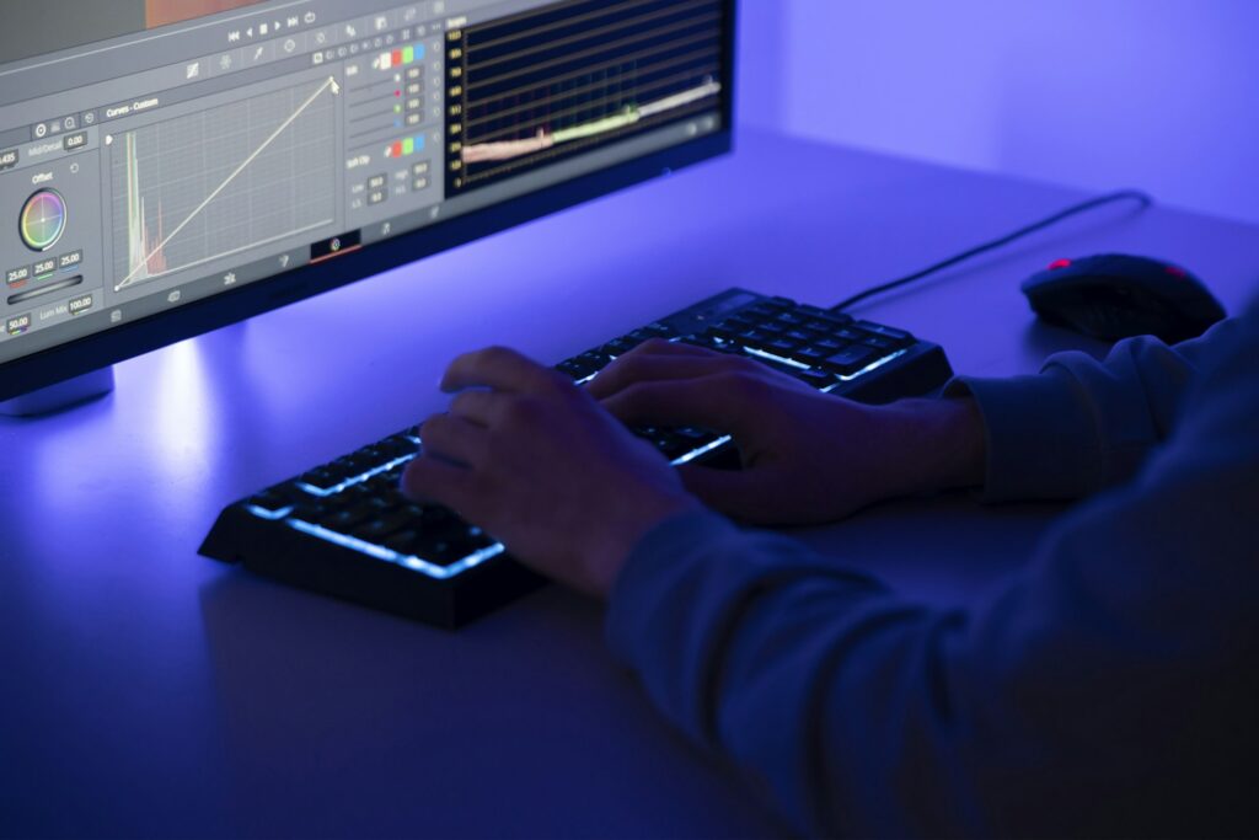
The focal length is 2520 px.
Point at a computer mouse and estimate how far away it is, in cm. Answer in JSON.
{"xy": [1123, 298], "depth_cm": 148.3}
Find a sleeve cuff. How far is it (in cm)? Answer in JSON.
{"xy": [1034, 437], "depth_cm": 127.4}
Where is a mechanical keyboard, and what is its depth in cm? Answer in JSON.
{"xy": [467, 562], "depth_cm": 116.4}
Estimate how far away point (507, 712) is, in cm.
110.0
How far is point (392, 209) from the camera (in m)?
1.453
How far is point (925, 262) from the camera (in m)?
1.637
